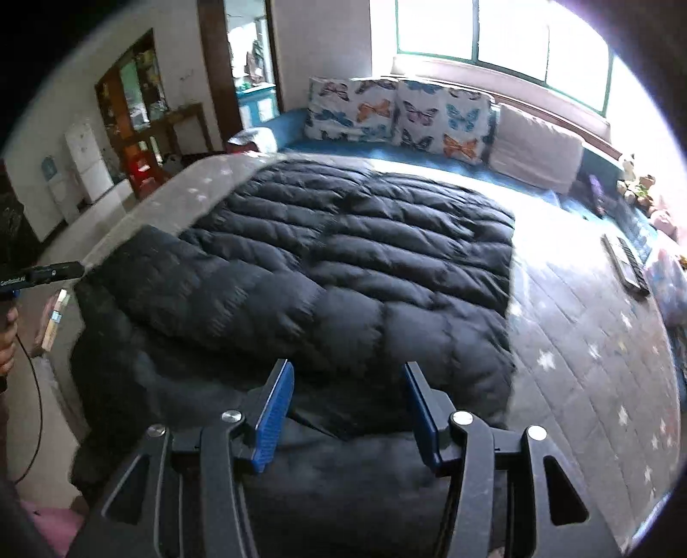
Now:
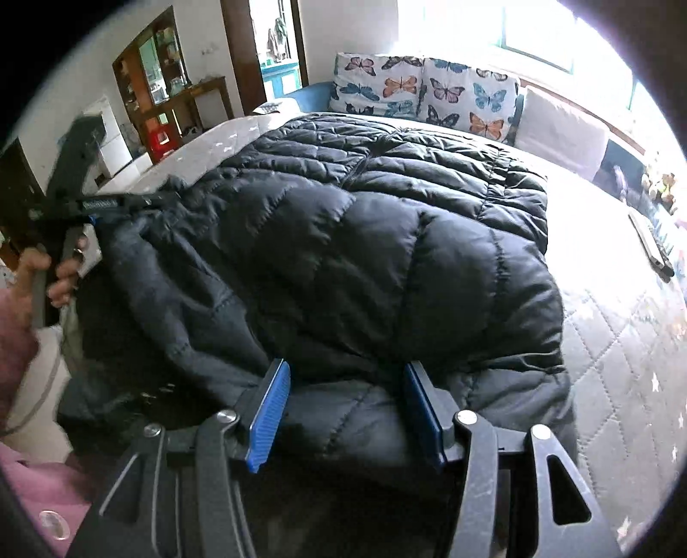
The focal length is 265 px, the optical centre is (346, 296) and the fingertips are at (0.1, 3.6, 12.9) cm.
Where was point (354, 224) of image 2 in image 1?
[322, 316]
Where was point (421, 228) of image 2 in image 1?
[382, 321]
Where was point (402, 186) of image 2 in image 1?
[367, 256]
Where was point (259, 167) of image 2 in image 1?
[230, 231]
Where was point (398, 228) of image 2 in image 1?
[361, 323]
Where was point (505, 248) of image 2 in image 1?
[457, 337]
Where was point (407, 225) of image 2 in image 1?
[370, 319]
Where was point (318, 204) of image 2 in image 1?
[288, 295]
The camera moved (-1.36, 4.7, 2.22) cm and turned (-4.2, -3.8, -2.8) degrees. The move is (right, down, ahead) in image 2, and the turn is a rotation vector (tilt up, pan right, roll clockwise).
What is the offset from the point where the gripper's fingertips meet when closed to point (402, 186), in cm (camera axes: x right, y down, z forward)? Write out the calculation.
In image 1: (367, 256)
Lens distortion: too large to triangulate
Depth by eye ≈ 23.4 cm
Right of the camera ≈ 5.4 cm
Down from the camera ≈ -10.6 cm
From the fingertips = (right, down, depth) − fingertips = (5.4, -10.6, 23.4) − (0.1, 3.6, 12.9) = (5.3, -14.2, 10.5) cm
Between the fingers? no
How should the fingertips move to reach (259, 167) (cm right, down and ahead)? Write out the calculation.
In image 1: (230, 231)
Lens distortion: too large to triangulate
Depth by eye ≈ 27.6 cm
Right of the camera ≈ -10.3 cm
Down from the camera ≈ -15.4 cm
From the fingertips = (right, down, depth) − fingertips = (-10.3, -15.4, 27.6) − (0.1, 3.6, 12.9) = (-10.4, -19.0, 14.7) cm
Between the fingers? no
